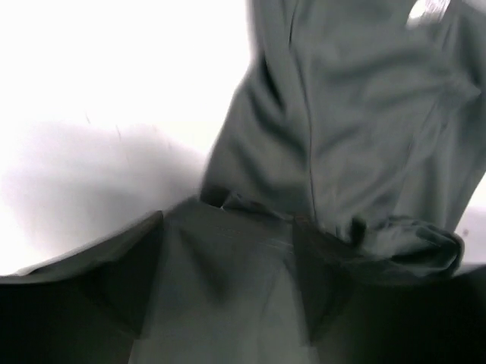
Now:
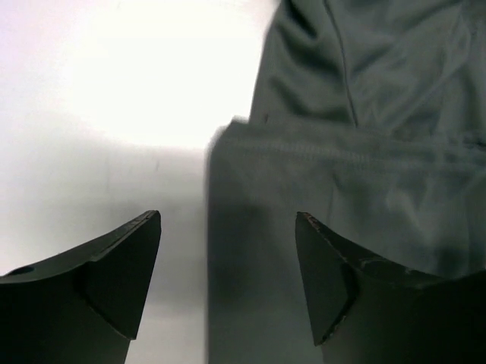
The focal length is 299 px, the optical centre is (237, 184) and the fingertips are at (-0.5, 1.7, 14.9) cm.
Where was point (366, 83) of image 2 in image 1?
[330, 162]
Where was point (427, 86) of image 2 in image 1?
[391, 173]
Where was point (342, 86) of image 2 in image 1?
[304, 163]
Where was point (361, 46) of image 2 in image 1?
[331, 125]
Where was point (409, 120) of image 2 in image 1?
[368, 206]
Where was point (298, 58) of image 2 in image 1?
[263, 125]
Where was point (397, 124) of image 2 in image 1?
[355, 209]
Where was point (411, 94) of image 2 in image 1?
[374, 179]
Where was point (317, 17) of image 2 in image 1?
[288, 89]
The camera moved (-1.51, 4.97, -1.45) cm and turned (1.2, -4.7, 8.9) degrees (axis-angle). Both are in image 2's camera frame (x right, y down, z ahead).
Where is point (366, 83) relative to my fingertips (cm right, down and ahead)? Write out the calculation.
In image 1: (330, 162)
Lens distortion: small
With the camera's turn undone = (330, 162) rotated by (-1.2, 4.7, -8.9) degrees = (353, 151)
Disparity in y = 151 - 83 = 68 px
Pixels from centre = 151 - 184 = -33 px
Depth = (focal length · move down - pixels from centre · move ahead) / disparity = (299 · 4.97 - (-33) · (-1.45)) / 68 = (1486.03 - 47.85) / 68 = 1438.18 / 68 = 21.1 cm
Right of the camera = (x - centre x) · depth / focal length = (366 - 237) · 21.1 / 299 = 9.1 cm
Down from the camera = (y - centre y) · depth / focal length = (83 - 184) · 21.1 / 299 = -7.1 cm
From the fingertips = (right, down, depth) - fingertips = (9.1, -7.1, 21.1) - (-0.5, 1.7, 14.9) = (9.6, -8.8, 6.2) cm
Is that point where the fingertips would close? no
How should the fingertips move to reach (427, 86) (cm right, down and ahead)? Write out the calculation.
In image 1: (391, 173)
Lens distortion: small
With the camera's turn undone = (391, 173) rotated by (-1.2, 4.7, -8.9) degrees = (420, 152)
Disparity in y = 152 - 86 = 66 px
Pixels from centre = 152 - 184 = -32 px
Depth = (focal length · move down - pixels from centre · move ahead) / disparity = (299 · 4.97 - (-32) · (-1.45)) / 66 = (1486.03 - 46.4) / 66 = 1439.63 / 66 = 21.8 cm
Right of the camera ≈ 14.0 cm
Down from the camera ≈ -7.3 cm
From the fingertips = (right, down, depth) - fingertips = (14.0, -7.3, 21.8) - (-0.5, 1.7, 14.9) = (14.5, -9.0, 6.9) cm
Is that point where the fingertips would close? no
